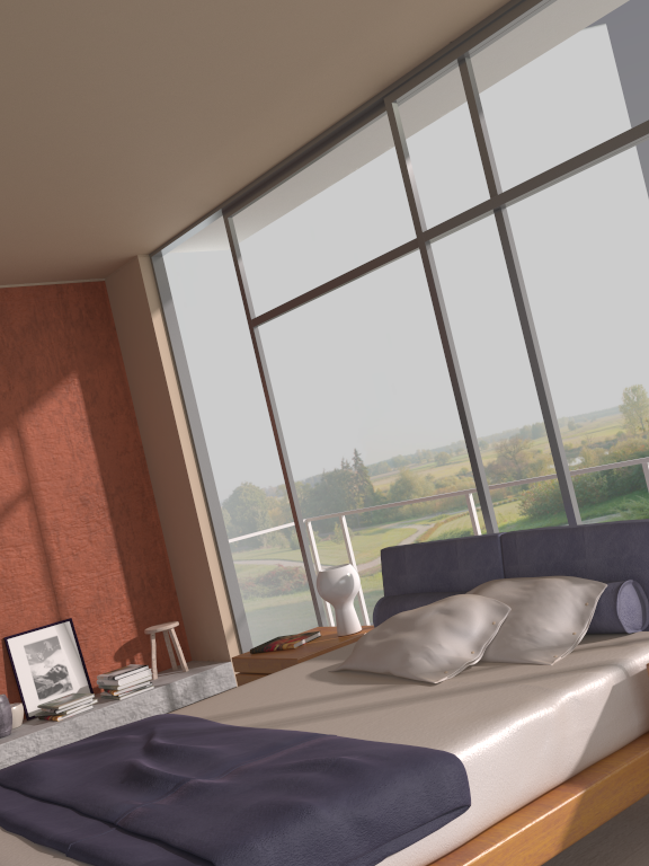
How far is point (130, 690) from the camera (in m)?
6.60
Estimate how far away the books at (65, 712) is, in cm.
635.8
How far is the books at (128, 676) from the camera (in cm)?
660.3
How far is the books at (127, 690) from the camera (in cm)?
658.4
